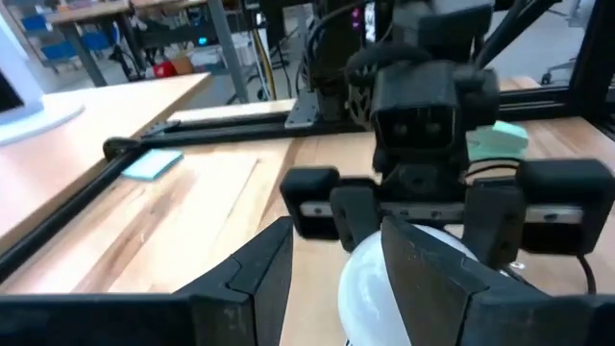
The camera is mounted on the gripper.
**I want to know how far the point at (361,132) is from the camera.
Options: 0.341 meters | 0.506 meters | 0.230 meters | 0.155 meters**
0.506 meters

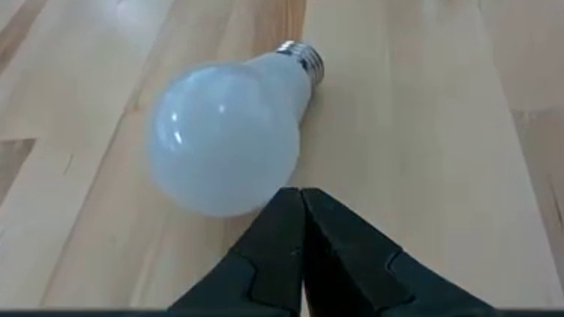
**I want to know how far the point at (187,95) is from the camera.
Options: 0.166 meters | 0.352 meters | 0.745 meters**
0.166 meters

